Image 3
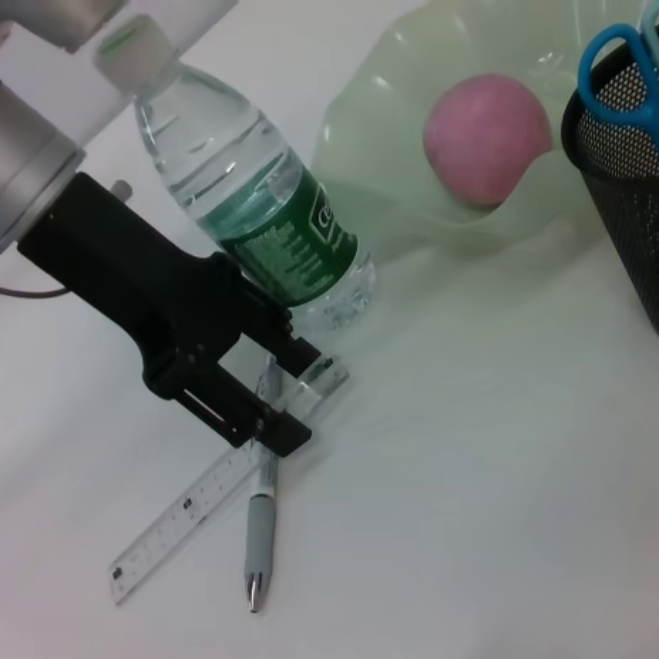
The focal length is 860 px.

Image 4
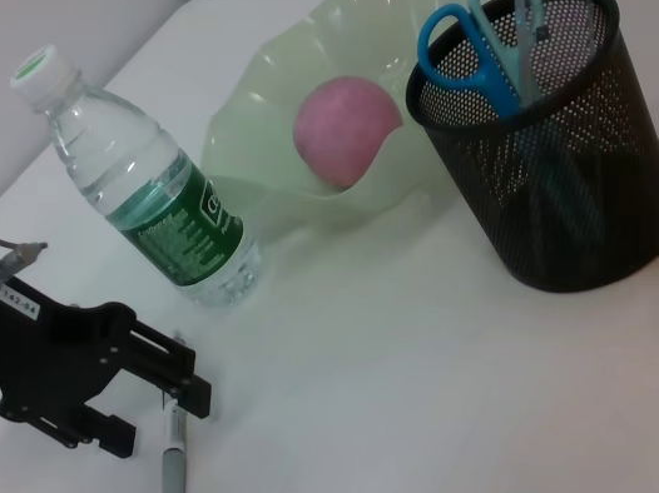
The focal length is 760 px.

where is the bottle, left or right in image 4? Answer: Left
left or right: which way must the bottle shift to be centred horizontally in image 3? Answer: Right
